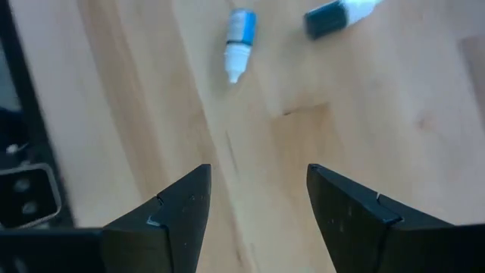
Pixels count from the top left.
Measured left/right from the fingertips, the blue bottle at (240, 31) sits 12 millimetres to the left.
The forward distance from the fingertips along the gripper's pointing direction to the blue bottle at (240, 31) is 81 millimetres.
